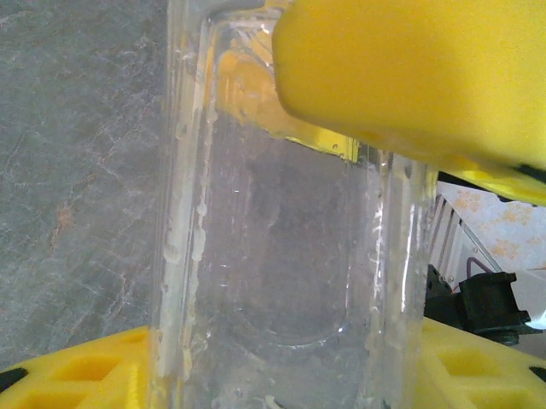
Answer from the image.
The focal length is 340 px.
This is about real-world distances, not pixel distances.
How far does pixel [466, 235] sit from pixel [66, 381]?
81.8 cm
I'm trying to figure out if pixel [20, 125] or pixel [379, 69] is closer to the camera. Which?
Pixel [379, 69]
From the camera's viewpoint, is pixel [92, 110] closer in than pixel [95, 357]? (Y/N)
N
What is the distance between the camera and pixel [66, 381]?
6.1 cm
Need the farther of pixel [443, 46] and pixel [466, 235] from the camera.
Pixel [466, 235]
